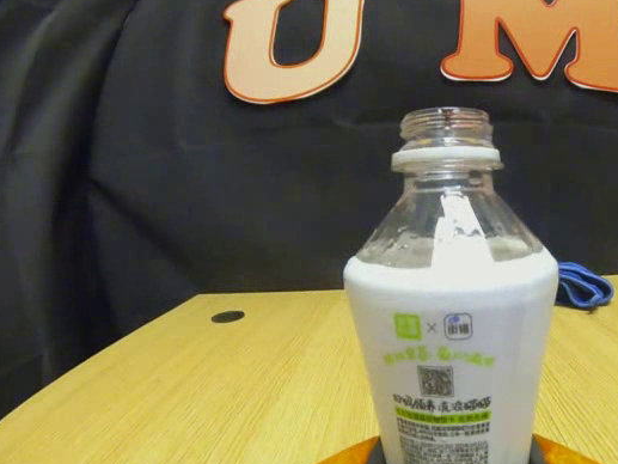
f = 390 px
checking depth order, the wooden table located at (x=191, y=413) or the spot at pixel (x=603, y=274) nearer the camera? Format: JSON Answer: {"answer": "wooden table located at (x=191, y=413)"}
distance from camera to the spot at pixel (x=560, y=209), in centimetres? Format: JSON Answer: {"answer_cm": 52.8}
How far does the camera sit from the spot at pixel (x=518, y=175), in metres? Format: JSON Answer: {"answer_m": 0.532}
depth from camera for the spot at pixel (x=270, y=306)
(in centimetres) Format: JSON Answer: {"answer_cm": 59.2}
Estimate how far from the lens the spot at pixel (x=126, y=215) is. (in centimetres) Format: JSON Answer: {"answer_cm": 70.9}
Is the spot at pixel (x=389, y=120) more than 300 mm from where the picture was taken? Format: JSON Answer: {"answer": true}
